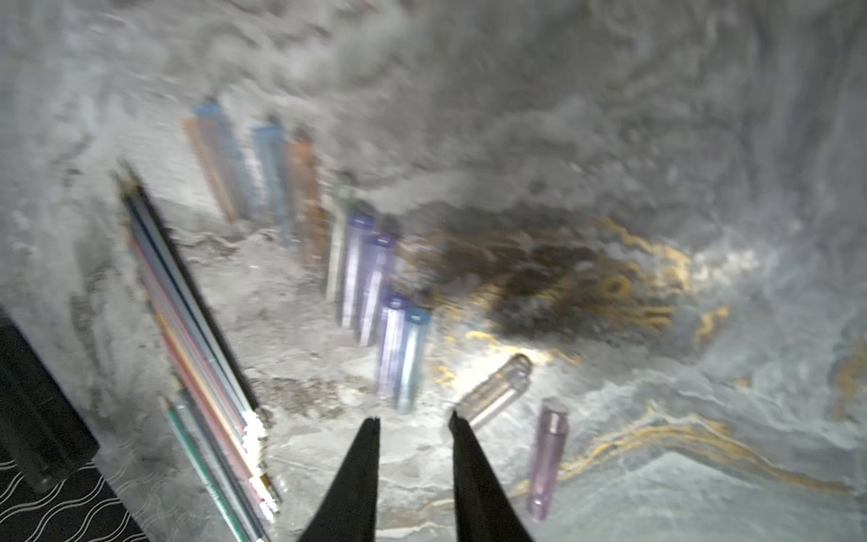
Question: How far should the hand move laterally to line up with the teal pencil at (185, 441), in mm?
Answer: Approximately 240 millimeters to the left.

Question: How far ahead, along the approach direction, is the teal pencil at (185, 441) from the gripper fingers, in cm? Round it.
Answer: 14 centimeters from the fingertips.

